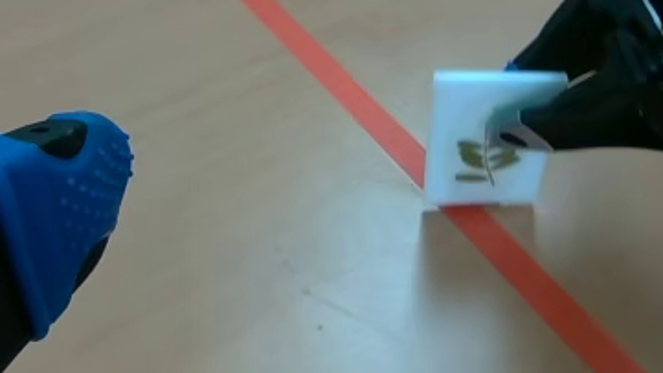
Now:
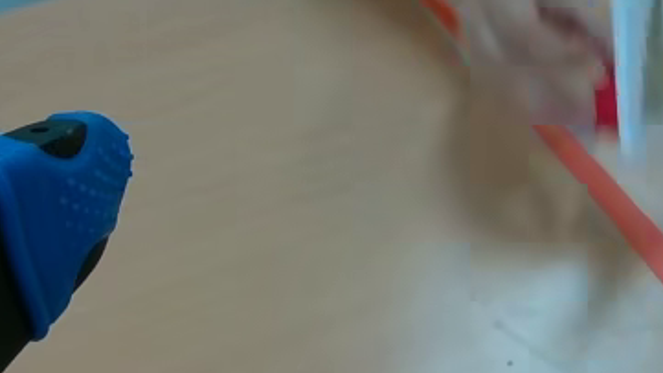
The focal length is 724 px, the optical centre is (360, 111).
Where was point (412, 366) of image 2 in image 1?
[221, 348]
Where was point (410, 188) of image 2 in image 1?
[209, 167]
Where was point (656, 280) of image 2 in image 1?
[451, 226]
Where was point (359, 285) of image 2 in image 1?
[160, 275]
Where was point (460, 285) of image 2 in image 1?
[264, 259]
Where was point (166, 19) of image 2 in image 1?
out of view
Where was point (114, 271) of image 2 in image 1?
out of view
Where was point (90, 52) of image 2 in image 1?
out of view
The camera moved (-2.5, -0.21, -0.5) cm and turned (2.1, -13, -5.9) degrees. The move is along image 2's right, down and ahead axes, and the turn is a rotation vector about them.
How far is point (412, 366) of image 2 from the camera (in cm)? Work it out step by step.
Same point in image 1: (221, 348)
Lens distortion: small
With the camera's turn undone = (221, 348) rotated by (-2.1, 13, 5.9) degrees = (361, 365)
Parallax in x = 361 - 412 = -51 px
Pixels from centre = 361 - 360 = 1 px
Depth = (focal length · move right - pixels from centre · move ahead) / parallax = (724 · (-2.5) - 1 · (-0.5)) / (-51) = (-1810 - (-0.5)) / (-51) = -1809.5 / (-51) = 35.5 cm
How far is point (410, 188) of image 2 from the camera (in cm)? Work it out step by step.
Same point in image 1: (209, 167)
Lens distortion: small
With the camera's turn undone = (209, 167) rotated by (-2.1, 13, 5.9) degrees = (369, 185)
Parallax in x = 369 - 410 = -41 px
Pixels from centre = 369 - 360 = 9 px
Depth = (focal length · move right - pixels from centre · move ahead) / parallax = (724 · (-2.5) - 9 · (-0.5)) / (-41) = (-1810 - (-4.5)) / (-41) = -1805.5 / (-41) = 44.0 cm
